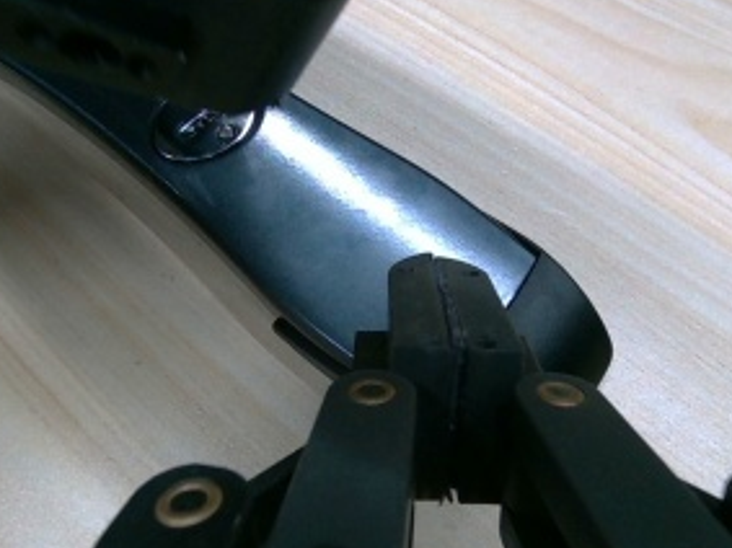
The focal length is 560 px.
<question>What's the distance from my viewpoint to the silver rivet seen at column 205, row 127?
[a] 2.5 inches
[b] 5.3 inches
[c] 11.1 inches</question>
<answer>b</answer>
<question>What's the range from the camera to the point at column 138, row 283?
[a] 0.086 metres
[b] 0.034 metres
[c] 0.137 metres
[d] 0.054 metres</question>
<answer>c</answer>
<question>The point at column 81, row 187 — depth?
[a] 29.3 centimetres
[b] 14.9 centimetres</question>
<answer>b</answer>
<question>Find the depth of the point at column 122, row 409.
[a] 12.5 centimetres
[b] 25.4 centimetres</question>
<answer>a</answer>
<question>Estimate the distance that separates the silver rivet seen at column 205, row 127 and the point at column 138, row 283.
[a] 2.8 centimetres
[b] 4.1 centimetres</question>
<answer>b</answer>
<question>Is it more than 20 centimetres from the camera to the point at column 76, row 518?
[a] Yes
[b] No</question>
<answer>b</answer>
